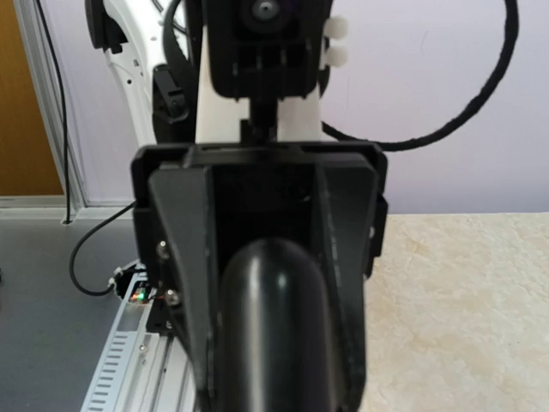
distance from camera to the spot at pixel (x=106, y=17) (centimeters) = 43
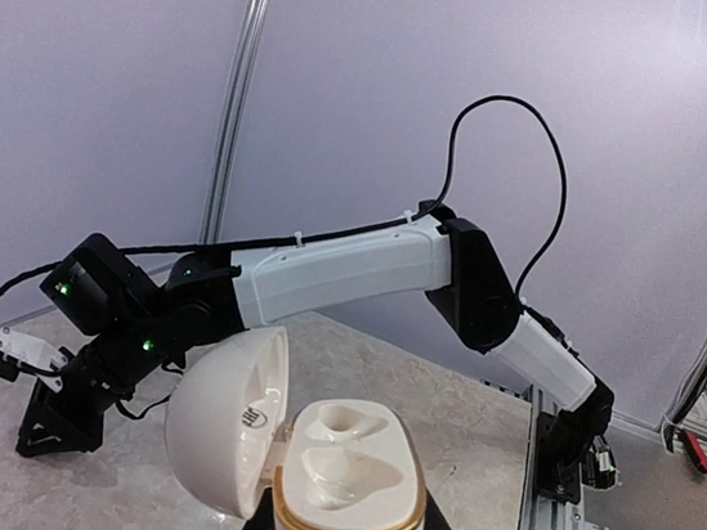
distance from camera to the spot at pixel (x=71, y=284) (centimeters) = 31
